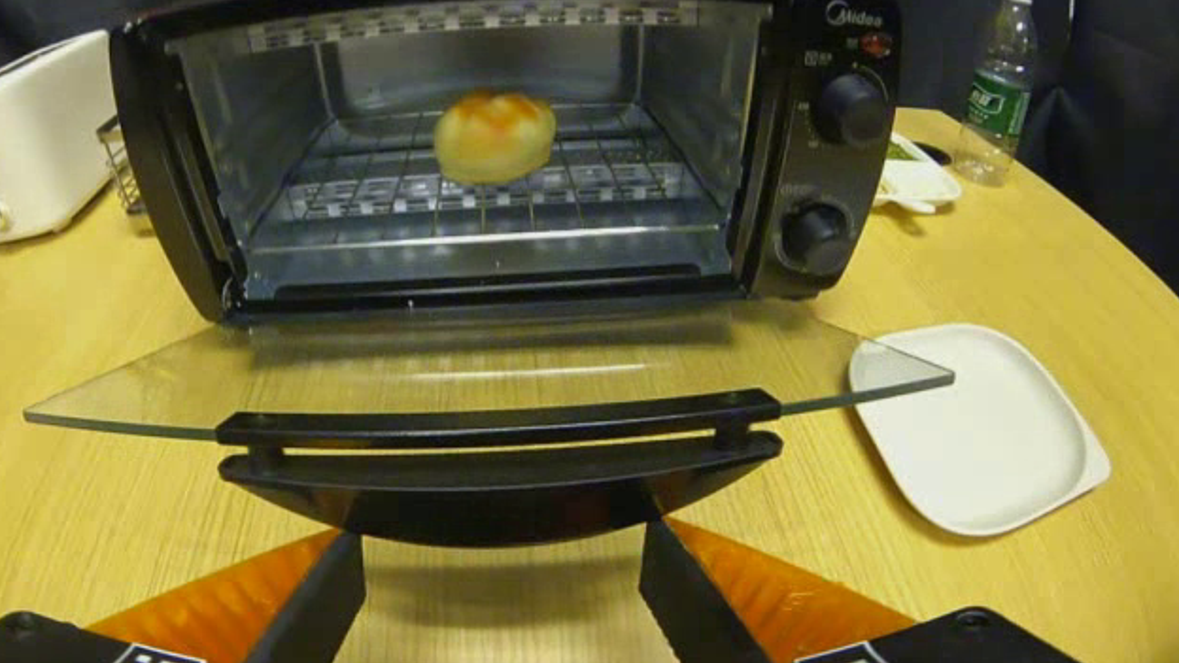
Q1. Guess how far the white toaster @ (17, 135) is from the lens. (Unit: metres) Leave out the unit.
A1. 0.338

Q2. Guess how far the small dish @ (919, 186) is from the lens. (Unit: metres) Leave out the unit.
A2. 0.366

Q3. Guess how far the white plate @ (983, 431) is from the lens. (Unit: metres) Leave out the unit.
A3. 0.205

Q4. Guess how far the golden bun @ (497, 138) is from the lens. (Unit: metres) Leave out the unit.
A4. 0.296

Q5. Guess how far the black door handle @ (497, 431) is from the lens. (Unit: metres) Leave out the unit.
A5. 0.116

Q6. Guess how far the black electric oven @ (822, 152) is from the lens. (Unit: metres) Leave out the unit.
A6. 0.220

